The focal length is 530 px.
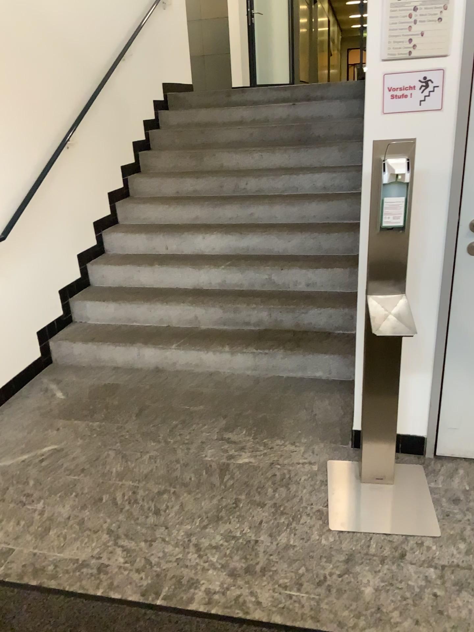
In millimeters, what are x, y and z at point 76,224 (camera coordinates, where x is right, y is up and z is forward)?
(-1103, 584, 3645)

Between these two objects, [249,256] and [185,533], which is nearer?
[185,533]

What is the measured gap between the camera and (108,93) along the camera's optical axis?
4.09m

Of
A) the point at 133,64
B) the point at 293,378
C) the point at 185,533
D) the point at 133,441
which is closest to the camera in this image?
the point at 185,533

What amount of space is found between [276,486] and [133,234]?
2.43 m

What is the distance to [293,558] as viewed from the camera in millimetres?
1832

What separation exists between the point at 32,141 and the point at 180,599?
2593 millimetres

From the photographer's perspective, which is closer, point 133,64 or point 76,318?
point 76,318

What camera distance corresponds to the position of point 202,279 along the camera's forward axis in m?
3.57

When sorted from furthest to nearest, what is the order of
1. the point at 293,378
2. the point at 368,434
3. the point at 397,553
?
the point at 293,378, the point at 368,434, the point at 397,553

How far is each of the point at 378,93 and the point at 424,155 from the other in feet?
0.90

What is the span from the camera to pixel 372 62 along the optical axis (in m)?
1.81

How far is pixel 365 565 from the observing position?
179cm

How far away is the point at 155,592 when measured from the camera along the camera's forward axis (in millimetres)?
1736

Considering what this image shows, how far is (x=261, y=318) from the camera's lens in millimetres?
3260

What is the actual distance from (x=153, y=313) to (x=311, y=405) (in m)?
1.24

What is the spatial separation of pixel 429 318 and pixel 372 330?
293 mm

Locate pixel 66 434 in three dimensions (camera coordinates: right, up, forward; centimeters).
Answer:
(-84, -62, 262)

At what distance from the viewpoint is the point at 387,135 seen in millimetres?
1858

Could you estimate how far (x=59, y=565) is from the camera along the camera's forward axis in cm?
187

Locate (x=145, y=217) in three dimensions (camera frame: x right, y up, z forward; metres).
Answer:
(-0.71, 0.72, 4.14)

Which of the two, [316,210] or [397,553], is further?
[316,210]

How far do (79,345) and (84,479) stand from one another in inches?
47.6
